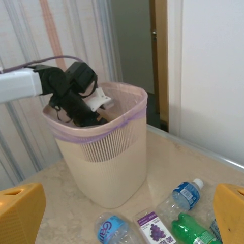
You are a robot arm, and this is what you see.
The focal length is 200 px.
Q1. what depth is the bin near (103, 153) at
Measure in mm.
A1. 472

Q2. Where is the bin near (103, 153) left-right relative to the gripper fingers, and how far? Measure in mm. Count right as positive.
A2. -60

